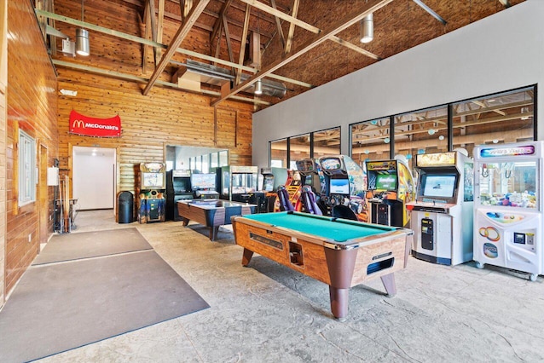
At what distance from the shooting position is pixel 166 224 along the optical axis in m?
7.67

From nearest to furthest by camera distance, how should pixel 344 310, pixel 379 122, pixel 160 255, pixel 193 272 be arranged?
1. pixel 344 310
2. pixel 193 272
3. pixel 160 255
4. pixel 379 122

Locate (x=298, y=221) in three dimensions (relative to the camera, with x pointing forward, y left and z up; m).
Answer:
(3.80, -0.37, -0.55)

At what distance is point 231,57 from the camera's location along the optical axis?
25.8 feet

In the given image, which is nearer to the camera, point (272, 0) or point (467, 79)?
point (467, 79)

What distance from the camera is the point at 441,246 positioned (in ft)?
13.8

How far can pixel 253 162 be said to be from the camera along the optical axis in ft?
35.3

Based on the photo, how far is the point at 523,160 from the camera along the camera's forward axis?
12.0ft

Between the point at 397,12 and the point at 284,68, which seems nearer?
the point at 397,12

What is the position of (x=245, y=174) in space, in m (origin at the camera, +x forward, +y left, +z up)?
(9.35, 0.91, 0.25)

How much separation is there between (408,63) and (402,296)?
4844mm

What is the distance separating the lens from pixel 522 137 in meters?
4.49

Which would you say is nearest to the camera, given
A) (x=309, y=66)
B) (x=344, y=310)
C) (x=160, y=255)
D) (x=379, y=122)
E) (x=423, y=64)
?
(x=344, y=310)

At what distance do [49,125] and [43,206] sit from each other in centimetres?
190

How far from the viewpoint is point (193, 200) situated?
7296 mm

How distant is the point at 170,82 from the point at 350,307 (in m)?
8.64

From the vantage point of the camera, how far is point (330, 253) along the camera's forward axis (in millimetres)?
2394

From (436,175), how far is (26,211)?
20.6 feet

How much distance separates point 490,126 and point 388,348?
188 inches

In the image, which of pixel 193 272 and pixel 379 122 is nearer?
pixel 193 272

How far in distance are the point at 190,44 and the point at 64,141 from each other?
189 inches

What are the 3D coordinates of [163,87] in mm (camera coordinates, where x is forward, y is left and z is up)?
(8957, 3536, 3063)

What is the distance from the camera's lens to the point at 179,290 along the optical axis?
10.2ft
